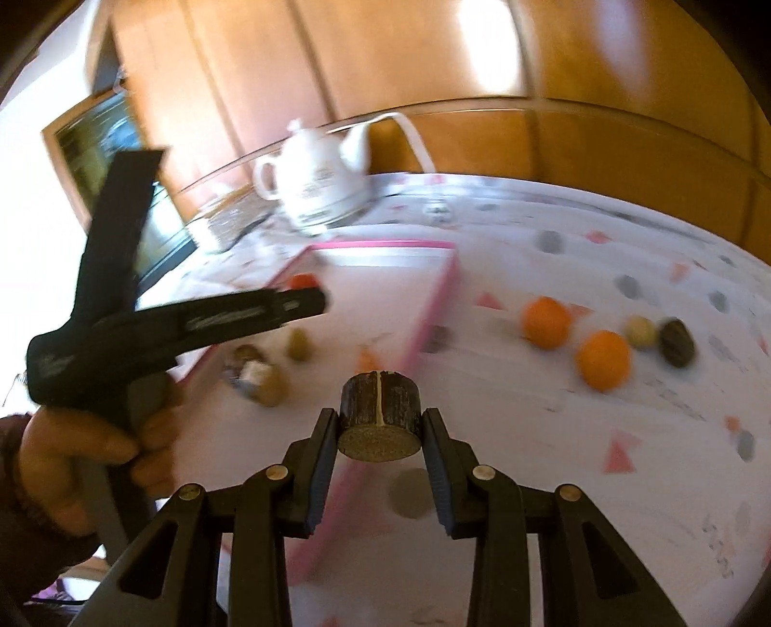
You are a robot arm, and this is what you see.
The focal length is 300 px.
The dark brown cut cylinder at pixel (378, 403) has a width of 32 mm.
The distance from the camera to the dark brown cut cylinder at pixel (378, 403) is 111 mm.
